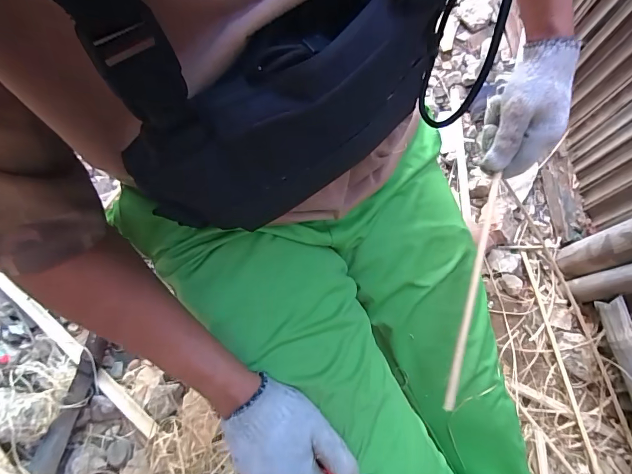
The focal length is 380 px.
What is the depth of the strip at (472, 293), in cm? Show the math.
Edge pixels: (495, 176), (447, 411)
True size ≈ 28.8 cm
Apparent size = √((495 − 447)² + (411 − 176)²) = 240 px
Depth = focal length × true size ÷ apparent size = 380 × 28.8 ÷ 240 = 45.6 cm
